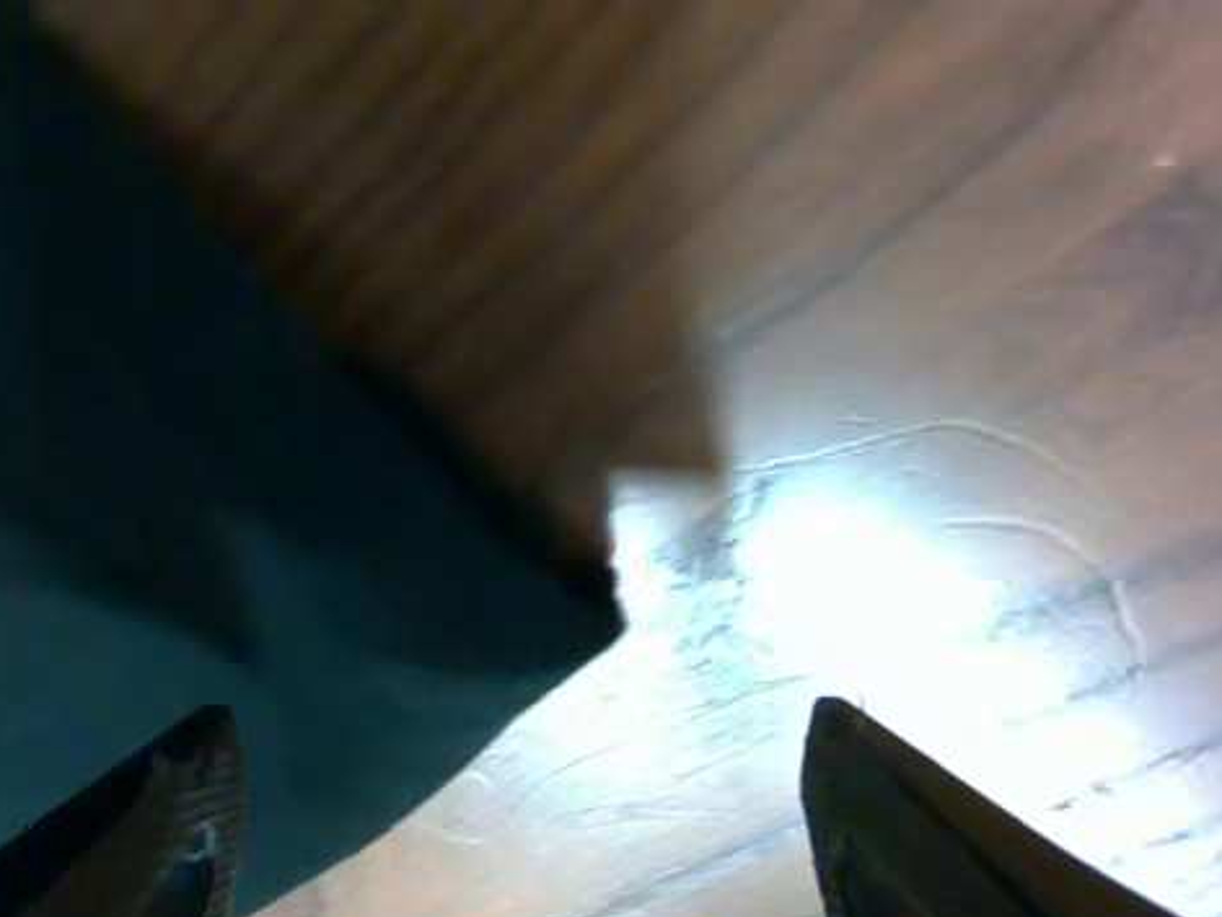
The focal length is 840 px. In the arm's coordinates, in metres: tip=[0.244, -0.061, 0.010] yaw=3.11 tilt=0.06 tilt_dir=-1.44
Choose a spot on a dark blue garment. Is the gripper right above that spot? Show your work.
Dark blue garment: pixel (78, 519)
Spot straight below the gripper: (519, 658)
Gap right in the image ≈ -0.057 m
Gap up in the image ≈ 0.020 m
Image right, in the arm's axes = (cos(yaw), sin(yaw)) = (cos(3.11), sin(3.11)) = (-1.000, 0.032)
Image up, in the arm's axes = (-sin(yaw), cos(yaw)) = (-0.032, -1.000)
Move = gap right · image right + gap up · image up = -0.057 · (-1.000, 0.032) + 0.020 · (-0.032, -1.000) = (0.056, -0.022) m
Goal = tip + move = (0.244, -0.061) + (0.056, -0.022) = (0.300, -0.083) m
Distance to move = √(0.056² + (-0.022)²) = 0.060 m
Lined up (within 0.02 m)? 0.060 ≥ 0.02, so no
